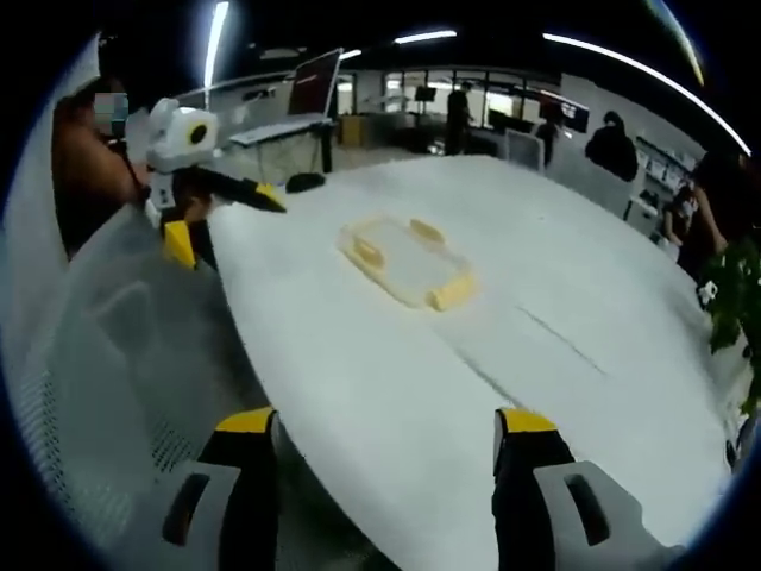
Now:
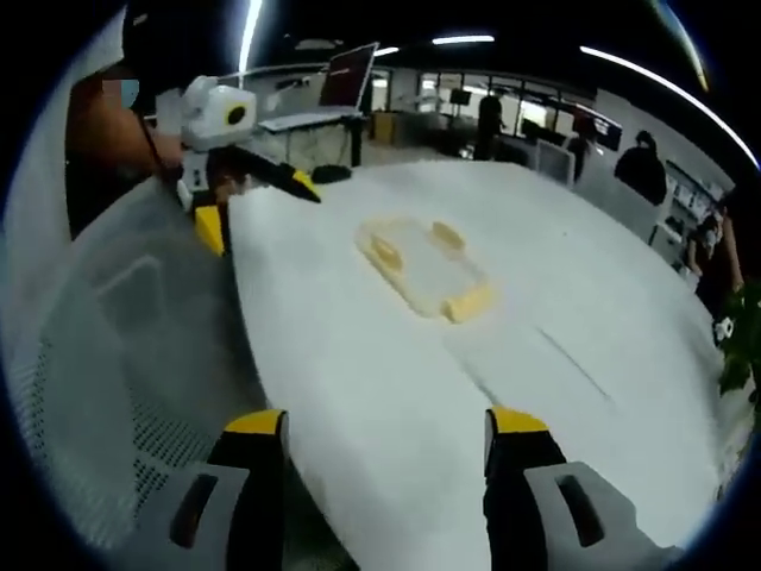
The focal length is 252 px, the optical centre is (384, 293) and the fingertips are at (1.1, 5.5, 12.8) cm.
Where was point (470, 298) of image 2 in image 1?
[453, 287]
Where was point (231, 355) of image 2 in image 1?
[229, 371]
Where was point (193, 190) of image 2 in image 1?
[160, 208]
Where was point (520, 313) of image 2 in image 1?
[503, 297]
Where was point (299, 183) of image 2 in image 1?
[263, 196]
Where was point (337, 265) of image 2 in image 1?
[319, 270]
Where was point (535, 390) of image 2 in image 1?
[528, 369]
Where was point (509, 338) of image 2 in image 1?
[496, 321]
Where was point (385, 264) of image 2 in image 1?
[368, 263]
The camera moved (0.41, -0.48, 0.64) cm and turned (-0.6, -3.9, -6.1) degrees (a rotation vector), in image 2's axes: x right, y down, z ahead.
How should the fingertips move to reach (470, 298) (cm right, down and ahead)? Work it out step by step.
Same point in image 1: (453, 287)
Lens distortion: small
Corrected for the turn = (453, 287) rotated by (0.6, 3.9, 6.1) degrees = (472, 293)
Parallax in y = 293 - 298 = -5 px, too small to triangulate
Depth by eye ~ 26.3 cm
Right of the camera ~ 9.4 cm
Down from the camera ~ 0.6 cm
From the fingertips = (right, down, depth) - fingertips = (9.4, 0.6, 26.3) - (1.1, 5.5, 12.8) = (8.3, -4.9, 13.5) cm
Would the fingertips close on that exact spot? no
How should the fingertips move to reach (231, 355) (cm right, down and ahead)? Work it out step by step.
Same point in image 1: (229, 371)
Lens distortion: too large to triangulate
Depth by eye ~ 20.1 cm
Right of the camera ~ -14.4 cm
Down from the camera ~ 5.8 cm
From the fingertips = (right, down, depth) - fingertips = (-14.4, 5.8, 20.1) - (1.1, 5.5, 12.8) = (-15.5, 0.3, 7.3) cm
Would the fingertips close on that exact spot? no
